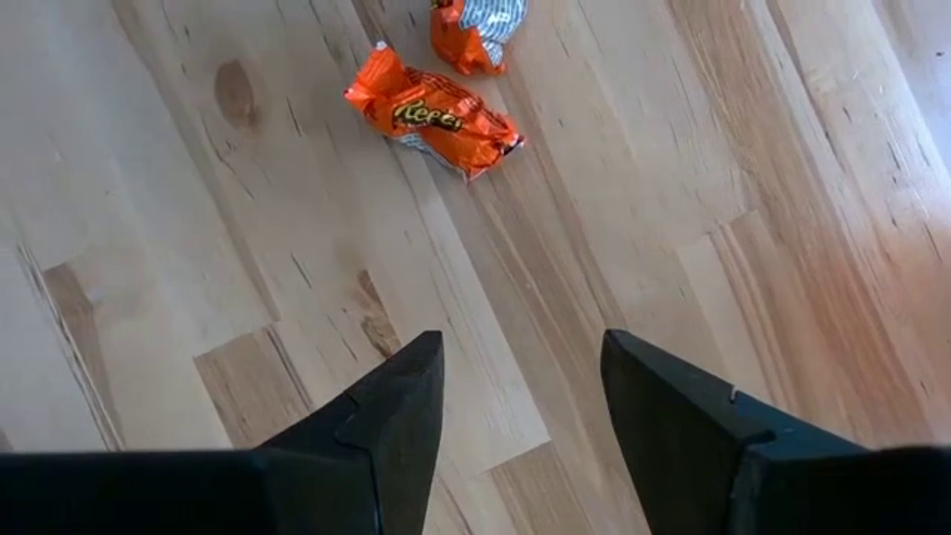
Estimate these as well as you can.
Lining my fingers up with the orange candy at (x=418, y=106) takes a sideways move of 3.9 centimeters left.
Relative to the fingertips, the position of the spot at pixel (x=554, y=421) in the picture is lower.
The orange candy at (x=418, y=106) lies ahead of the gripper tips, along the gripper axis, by 11.4 centimeters.
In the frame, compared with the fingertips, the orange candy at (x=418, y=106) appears higher.
